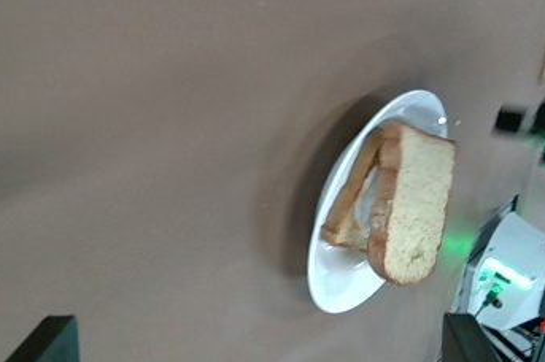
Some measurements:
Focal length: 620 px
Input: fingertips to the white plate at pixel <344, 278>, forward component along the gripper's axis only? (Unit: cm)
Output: approx. 40.8 cm
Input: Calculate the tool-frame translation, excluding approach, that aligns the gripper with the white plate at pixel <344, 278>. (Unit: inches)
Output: right 2.0 in, then down 5.9 in
